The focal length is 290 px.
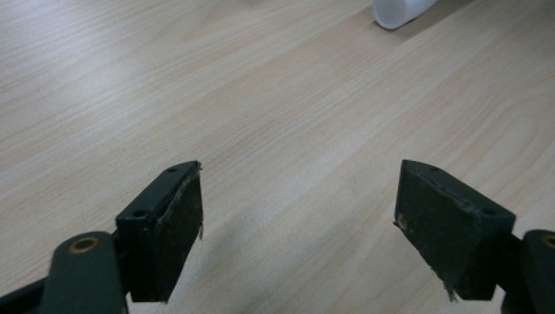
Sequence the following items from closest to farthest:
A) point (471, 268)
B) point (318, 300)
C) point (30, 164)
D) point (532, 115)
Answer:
point (471, 268) → point (318, 300) → point (30, 164) → point (532, 115)

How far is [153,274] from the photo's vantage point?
0.07 meters

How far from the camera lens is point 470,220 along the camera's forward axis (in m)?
0.07

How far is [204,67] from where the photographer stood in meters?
0.17

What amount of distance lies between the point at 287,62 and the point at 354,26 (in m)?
0.06

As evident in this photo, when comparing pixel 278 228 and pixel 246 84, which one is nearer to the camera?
pixel 278 228

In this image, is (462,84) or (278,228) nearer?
(278,228)

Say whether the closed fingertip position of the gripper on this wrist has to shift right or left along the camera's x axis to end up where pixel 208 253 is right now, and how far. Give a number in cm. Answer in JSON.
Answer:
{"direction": "left", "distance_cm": 3.8}

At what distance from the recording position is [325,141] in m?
0.15

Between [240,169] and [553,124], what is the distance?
170 millimetres

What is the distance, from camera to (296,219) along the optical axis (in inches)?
4.88

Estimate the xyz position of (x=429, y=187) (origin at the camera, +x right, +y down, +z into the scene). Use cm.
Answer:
(4.3, 0.9, 7.9)

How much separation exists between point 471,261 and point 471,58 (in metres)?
0.17

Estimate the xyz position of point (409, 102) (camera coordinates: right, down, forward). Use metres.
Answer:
(0.075, -0.031, 0.161)

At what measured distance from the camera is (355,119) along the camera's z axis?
154 millimetres

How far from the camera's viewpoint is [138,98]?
160 millimetres

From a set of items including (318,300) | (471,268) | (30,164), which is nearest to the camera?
(471,268)

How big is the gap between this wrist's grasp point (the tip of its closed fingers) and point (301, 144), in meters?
0.03

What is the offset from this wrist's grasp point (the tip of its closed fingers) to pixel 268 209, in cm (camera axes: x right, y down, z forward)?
(-1.3, 1.6, 1.3)

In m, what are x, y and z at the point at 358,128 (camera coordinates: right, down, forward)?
(0.043, -0.015, 0.151)

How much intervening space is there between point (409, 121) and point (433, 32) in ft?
0.29

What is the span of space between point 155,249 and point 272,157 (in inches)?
3.27

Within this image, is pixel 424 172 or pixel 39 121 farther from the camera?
pixel 39 121

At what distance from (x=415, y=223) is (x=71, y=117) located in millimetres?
173

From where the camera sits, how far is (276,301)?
0.11 metres

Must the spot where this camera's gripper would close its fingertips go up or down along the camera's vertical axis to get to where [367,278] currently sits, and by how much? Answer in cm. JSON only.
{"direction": "down", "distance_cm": 4.0}

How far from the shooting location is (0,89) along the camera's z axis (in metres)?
0.16
